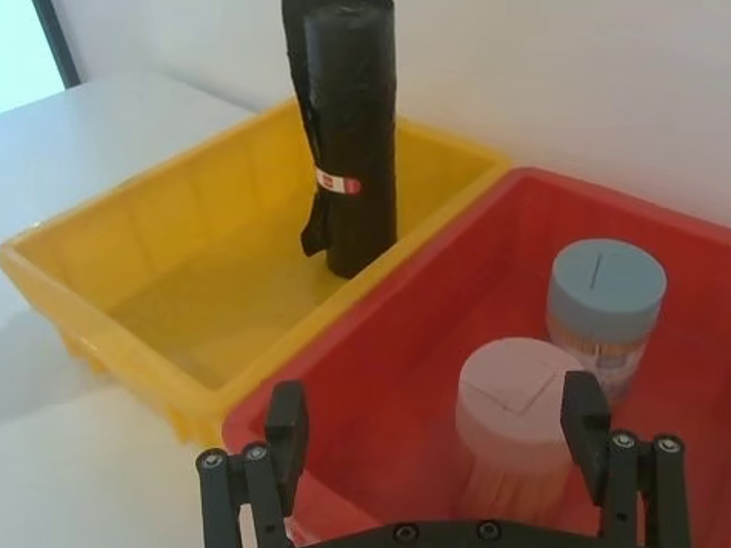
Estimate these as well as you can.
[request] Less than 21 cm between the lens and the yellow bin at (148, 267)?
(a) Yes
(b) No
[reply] (b)
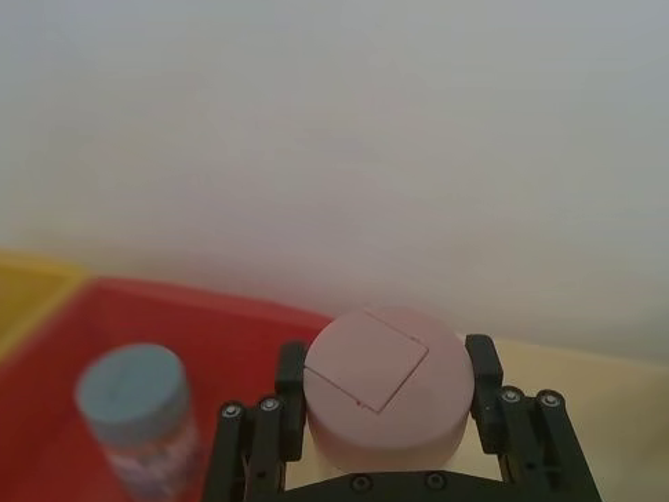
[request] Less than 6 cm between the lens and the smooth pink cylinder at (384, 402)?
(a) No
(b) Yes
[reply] (a)
